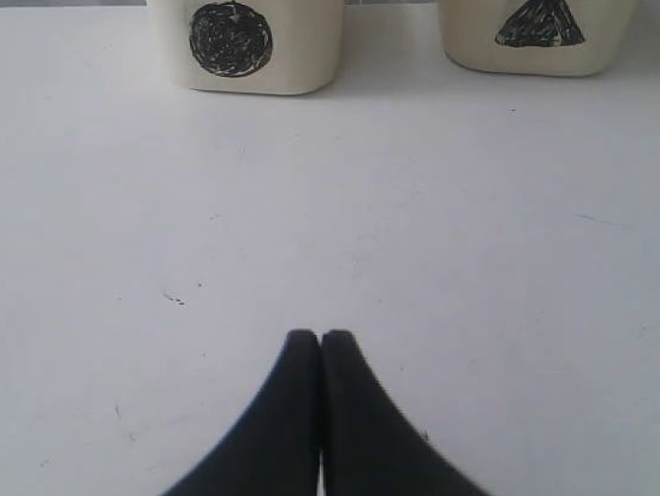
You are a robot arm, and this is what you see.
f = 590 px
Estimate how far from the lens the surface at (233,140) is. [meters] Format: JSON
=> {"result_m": 0.449}
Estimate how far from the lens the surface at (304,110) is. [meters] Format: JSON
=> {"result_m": 0.488}
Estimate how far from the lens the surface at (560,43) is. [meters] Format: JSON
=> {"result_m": 0.494}
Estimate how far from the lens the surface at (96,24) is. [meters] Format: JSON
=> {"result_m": 0.605}
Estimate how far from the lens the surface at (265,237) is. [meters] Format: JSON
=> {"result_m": 0.368}
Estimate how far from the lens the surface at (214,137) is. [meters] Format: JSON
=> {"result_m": 0.451}
